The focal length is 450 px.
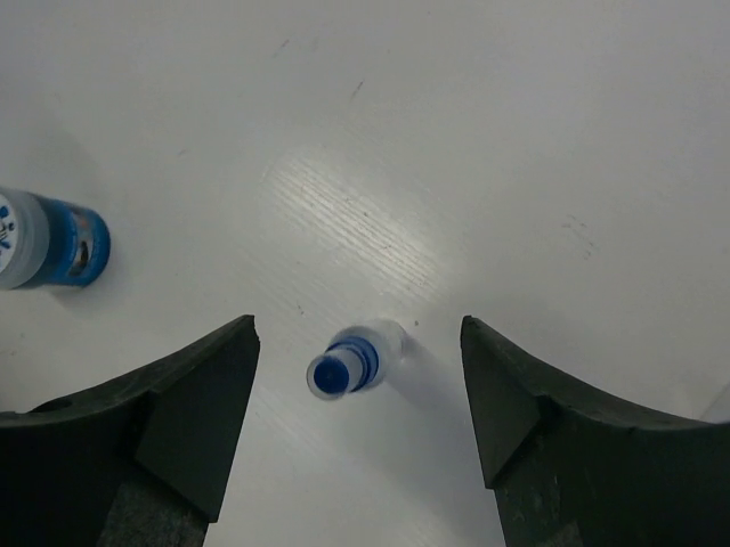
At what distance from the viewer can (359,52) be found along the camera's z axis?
303 mm

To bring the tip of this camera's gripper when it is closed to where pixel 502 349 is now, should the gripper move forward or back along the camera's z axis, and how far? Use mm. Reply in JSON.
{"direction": "back", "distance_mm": 38}

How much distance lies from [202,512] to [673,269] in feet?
0.91

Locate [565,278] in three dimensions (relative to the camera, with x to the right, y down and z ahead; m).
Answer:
(0.116, 0.005, 0.273)

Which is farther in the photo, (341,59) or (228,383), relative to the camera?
(341,59)

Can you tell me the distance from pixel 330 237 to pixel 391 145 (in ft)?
0.24

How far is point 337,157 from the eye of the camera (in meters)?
0.30

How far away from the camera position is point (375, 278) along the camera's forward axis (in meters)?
0.29

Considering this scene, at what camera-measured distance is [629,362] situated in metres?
0.26

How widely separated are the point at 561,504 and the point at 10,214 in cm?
31.2

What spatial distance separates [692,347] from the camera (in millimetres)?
260

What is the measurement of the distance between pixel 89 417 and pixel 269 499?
26.2 cm

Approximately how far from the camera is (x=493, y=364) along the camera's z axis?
0.11 meters

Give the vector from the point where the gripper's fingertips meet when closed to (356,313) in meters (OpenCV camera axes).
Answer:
(-0.006, 0.009, 0.142)

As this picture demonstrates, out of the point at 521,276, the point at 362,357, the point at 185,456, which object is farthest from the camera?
the point at 521,276

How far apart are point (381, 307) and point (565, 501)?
0.731 ft

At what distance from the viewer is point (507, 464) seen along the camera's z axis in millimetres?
97

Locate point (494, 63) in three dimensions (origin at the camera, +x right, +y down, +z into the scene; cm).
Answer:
(7.7, -13.4, 28.8)

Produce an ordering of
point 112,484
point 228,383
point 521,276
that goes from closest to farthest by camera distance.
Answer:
point 112,484 < point 228,383 < point 521,276

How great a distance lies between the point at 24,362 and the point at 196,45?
0.873 feet

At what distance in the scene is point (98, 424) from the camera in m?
0.07

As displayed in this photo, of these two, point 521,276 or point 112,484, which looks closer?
point 112,484

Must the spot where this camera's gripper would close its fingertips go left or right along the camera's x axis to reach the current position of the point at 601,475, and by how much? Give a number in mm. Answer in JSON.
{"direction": "right", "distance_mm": 35}

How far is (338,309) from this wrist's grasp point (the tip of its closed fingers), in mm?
146

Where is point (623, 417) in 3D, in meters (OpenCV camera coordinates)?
(0.038, 0.023, 0.068)

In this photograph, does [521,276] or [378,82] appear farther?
[378,82]

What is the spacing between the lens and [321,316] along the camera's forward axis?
0.29 meters
